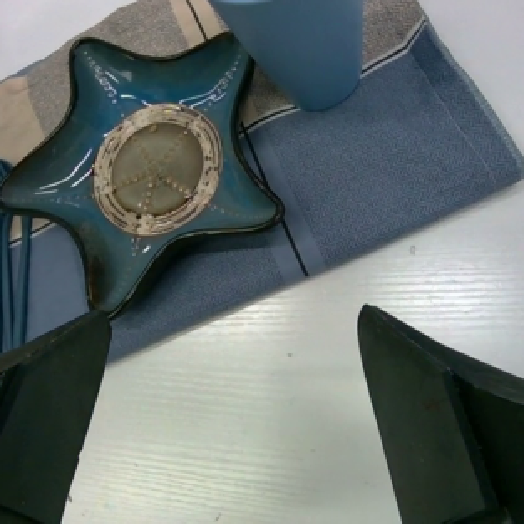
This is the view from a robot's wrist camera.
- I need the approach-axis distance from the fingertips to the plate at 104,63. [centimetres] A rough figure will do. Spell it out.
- twenty-five centimetres
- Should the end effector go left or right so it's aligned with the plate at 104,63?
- left
